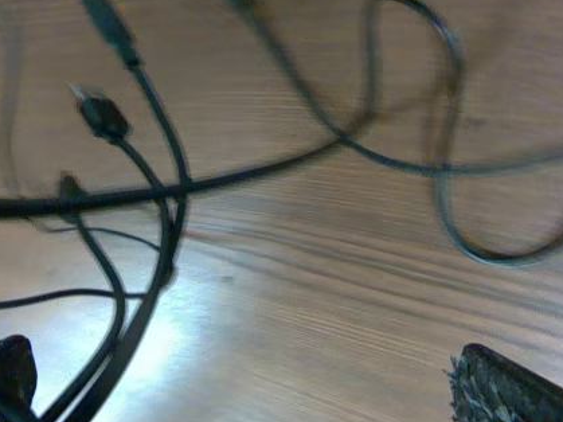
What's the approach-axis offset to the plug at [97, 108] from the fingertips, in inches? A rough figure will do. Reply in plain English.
To be level with the plug at [97, 108], the gripper must still advance 10 in.
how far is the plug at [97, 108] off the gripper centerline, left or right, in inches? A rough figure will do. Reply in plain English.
Relative to the jaws, the side-to-side position of the plug at [97, 108] is 5 in to the left.
